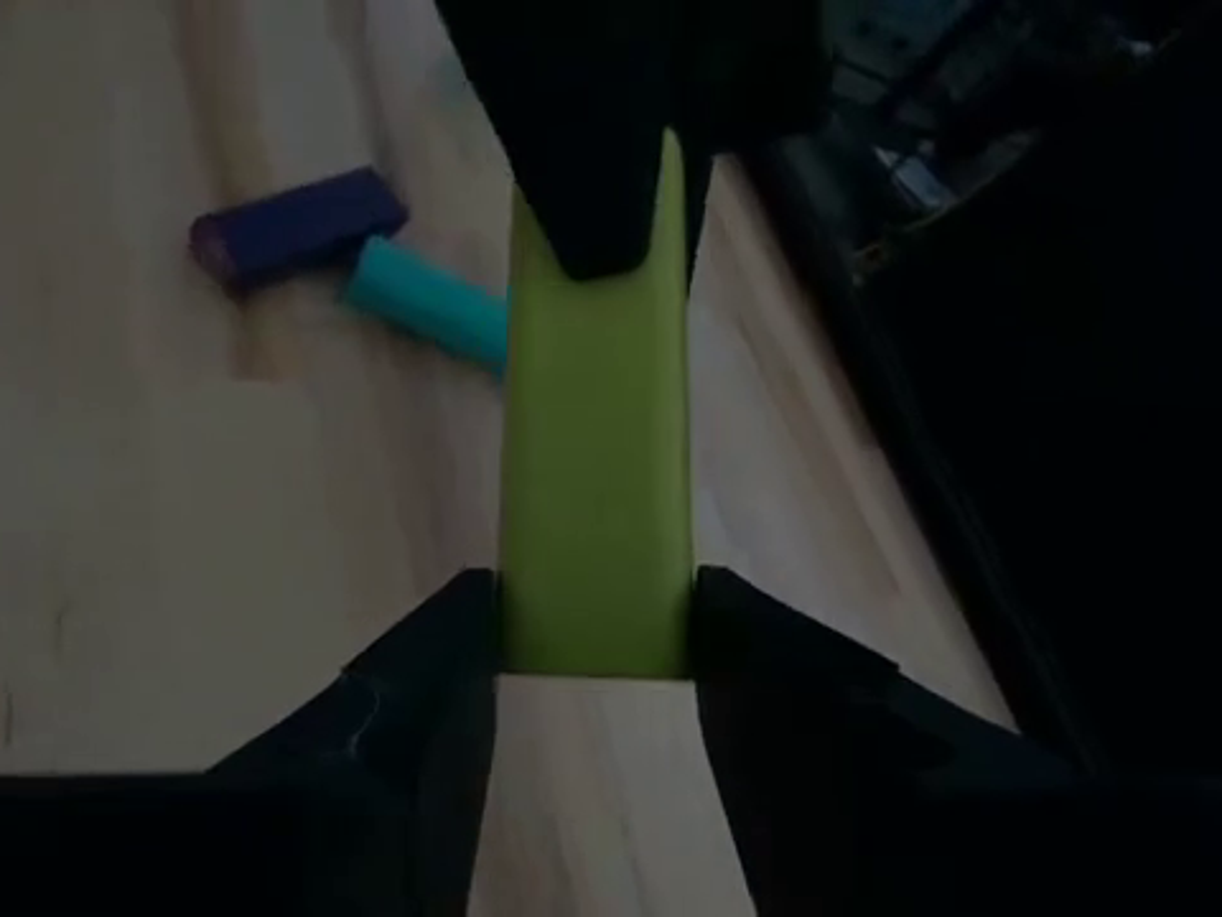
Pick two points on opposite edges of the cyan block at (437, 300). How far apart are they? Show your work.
Real span ≈ 2.5 cm
Edge pixels: (419, 337), (451, 273)
Span in pixels = √((451 − 419)² + (337 − 273)²) = 72 px
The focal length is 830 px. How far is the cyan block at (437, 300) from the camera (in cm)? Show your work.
Distance = focal length × real span ÷ span in pixels = 830 × 2.5 ÷ 72 = 28.8 cm
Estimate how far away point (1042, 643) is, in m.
0.368
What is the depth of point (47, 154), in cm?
24.9
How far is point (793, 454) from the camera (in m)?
0.370
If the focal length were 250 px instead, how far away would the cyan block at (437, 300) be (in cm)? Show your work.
Distance = focal length × real span ÷ span in pixels = 250 × 2.5 ÷ 72 = 8.7 cm
